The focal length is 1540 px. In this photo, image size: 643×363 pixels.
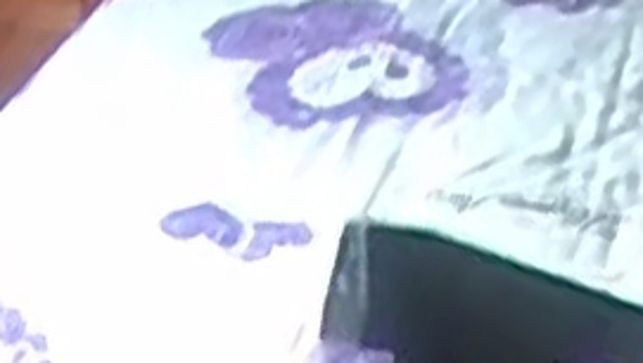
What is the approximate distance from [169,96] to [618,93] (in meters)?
0.48

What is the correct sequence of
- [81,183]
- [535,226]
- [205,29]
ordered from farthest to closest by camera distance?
[205,29]
[81,183]
[535,226]

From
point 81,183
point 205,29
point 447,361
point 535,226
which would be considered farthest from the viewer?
point 205,29

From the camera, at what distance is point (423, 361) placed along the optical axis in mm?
325

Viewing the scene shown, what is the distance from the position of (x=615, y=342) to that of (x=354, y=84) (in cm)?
127.5

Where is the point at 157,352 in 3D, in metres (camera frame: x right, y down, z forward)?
(-0.137, 0.143, 1.296)

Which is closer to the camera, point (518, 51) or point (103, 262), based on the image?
point (103, 262)

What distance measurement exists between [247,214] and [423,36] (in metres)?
0.35

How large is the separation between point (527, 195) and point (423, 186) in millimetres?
108

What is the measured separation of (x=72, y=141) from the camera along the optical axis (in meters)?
1.63

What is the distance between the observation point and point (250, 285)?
1352 mm

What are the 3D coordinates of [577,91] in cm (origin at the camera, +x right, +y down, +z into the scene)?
(26.3, -9.3, 158.5)

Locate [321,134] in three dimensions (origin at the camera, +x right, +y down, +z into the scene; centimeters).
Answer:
(0.0, -4.8, 156.7)

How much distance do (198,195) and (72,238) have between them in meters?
0.13

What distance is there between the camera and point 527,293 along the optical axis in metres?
0.34

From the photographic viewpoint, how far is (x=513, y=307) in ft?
1.11

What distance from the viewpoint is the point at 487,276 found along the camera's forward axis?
1.099 ft

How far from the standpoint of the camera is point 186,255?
1414 millimetres

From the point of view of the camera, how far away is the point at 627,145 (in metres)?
1.52

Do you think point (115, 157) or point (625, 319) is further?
point (115, 157)

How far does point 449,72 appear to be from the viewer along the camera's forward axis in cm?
166.5

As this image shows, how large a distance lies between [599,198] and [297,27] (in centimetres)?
44.8

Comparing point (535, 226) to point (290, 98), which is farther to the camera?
point (290, 98)
